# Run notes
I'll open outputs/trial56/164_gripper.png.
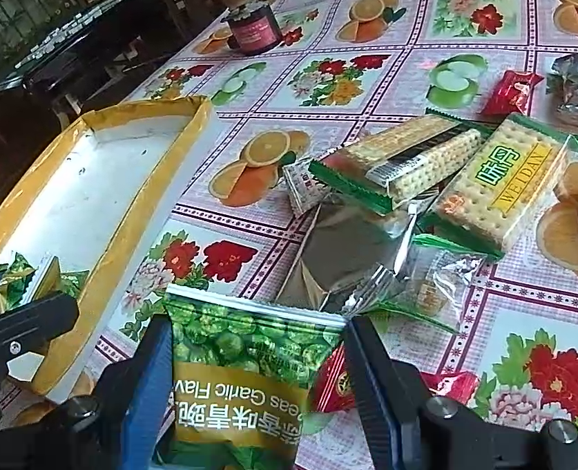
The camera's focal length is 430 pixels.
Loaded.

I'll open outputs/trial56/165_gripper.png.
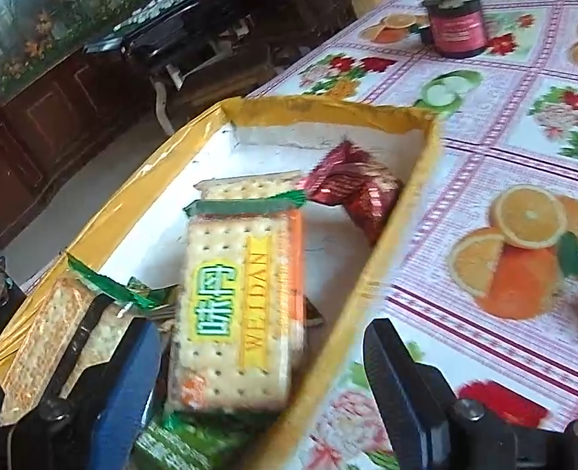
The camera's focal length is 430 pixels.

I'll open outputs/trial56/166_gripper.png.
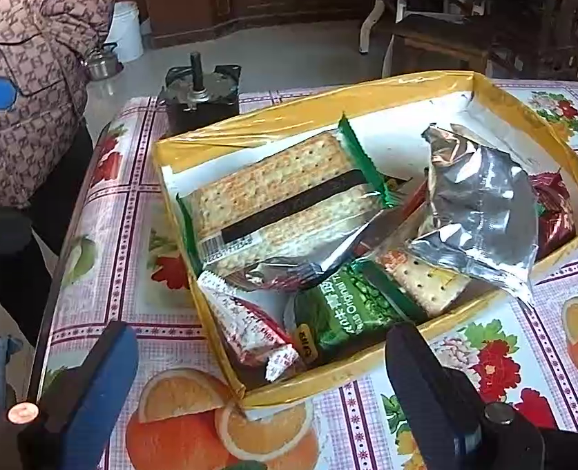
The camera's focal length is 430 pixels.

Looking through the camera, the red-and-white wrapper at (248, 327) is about 19.5 cm away.
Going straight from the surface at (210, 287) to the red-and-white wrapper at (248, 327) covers 2.7 cm.
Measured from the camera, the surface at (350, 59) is 224.2 cm away.
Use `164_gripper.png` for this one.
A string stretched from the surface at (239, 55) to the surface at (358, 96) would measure 23.5 cm.
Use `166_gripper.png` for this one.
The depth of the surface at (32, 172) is 49.9 cm.
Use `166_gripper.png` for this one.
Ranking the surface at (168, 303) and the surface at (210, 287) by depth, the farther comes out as the surface at (168, 303).
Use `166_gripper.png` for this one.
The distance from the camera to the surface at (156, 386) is 19.7 cm.
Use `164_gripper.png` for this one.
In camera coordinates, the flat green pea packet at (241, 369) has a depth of 11.3 cm.
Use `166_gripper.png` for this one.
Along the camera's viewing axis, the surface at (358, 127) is 33.7 cm out.
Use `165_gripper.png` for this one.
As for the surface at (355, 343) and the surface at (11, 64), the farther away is the surface at (11, 64).
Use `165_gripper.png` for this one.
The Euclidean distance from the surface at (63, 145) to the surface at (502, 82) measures 285.0 cm.
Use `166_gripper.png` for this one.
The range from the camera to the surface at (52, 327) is 22.0 cm.
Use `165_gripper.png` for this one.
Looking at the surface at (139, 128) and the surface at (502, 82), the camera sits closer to the surface at (502, 82).
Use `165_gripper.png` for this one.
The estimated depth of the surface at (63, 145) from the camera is 254.5 cm.
